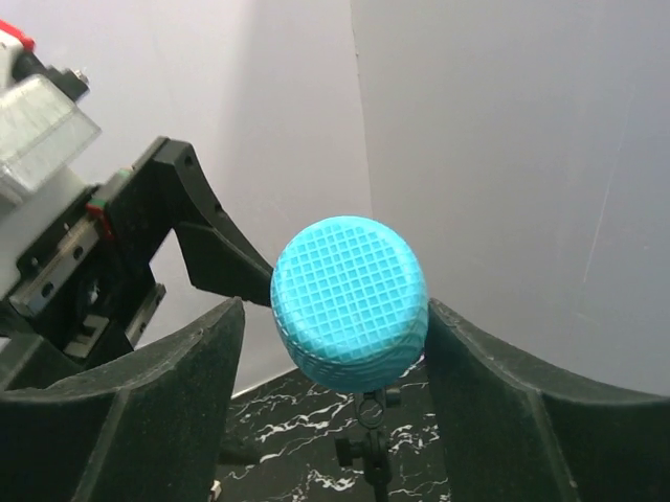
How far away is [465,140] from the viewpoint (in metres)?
0.53

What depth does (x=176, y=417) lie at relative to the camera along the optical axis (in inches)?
3.42

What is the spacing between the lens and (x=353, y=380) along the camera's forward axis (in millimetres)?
117

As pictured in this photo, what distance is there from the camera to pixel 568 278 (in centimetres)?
45.9

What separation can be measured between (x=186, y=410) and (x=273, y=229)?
2.042ft

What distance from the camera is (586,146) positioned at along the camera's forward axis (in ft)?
1.29

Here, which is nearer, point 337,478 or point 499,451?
point 499,451

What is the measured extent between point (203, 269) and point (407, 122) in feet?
1.51

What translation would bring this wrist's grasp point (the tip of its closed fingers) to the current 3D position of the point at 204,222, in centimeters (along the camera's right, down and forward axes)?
(-6.9, -3.8, 7.3)

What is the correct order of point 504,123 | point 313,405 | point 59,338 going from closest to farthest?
point 59,338, point 504,123, point 313,405

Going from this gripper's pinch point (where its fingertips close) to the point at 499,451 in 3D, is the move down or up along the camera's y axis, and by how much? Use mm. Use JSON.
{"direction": "down", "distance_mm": 19}

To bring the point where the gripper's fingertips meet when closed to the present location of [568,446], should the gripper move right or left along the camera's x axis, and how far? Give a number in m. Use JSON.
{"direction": "right", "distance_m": 0.034}

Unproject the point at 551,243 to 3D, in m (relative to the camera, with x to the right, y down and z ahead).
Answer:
(0.245, -0.014, 0.464)

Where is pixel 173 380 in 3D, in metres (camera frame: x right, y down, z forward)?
(-0.034, 0.026, 0.085)

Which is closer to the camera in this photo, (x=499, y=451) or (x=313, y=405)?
(x=499, y=451)

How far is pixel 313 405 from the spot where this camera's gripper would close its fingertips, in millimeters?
595

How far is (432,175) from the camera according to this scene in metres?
0.60

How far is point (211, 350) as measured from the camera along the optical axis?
0.363ft

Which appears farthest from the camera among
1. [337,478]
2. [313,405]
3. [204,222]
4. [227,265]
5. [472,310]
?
[313,405]

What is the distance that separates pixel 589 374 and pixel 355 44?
1.894ft

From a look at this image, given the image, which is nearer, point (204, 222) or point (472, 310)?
point (204, 222)

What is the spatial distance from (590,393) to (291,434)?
0.65 m

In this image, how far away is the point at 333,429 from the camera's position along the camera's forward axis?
648 millimetres

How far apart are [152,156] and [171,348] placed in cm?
13.6

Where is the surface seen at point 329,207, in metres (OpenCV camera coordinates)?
(-0.011, -0.086, 0.742)

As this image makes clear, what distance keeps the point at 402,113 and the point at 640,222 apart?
0.35 metres

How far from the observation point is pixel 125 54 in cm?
51.9
